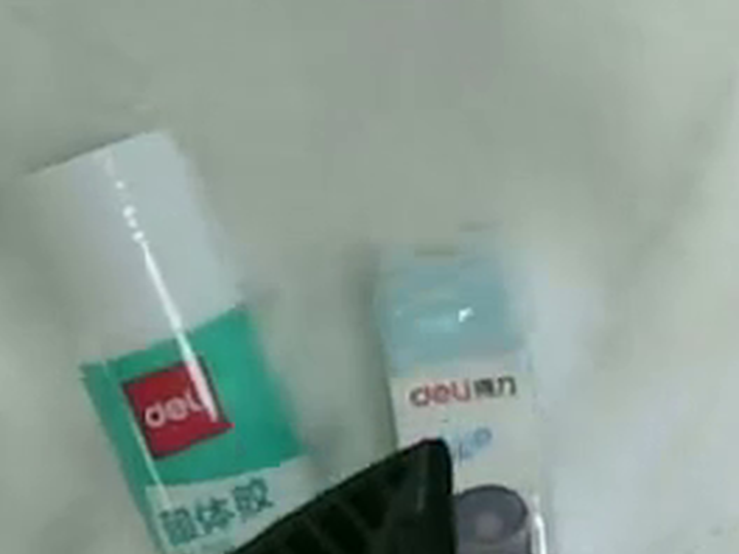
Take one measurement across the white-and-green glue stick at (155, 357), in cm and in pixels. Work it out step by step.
True size: about 2.0 cm
Edge pixels: (86, 384), (255, 319)
Apparent size = sqrt((255 - 86)^2 + (384 - 319)^2) = 181 px
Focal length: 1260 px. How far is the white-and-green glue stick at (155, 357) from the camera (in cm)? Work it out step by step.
Distance = focal length * true size / apparent size = 1260 * 2.0 / 181 = 13.9 cm
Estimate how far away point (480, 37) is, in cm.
15.1
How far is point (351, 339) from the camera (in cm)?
15.5
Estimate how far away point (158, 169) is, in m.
0.15
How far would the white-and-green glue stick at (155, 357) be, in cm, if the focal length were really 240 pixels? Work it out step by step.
Distance = focal length * true size / apparent size = 240 * 2.0 / 181 = 2.7 cm
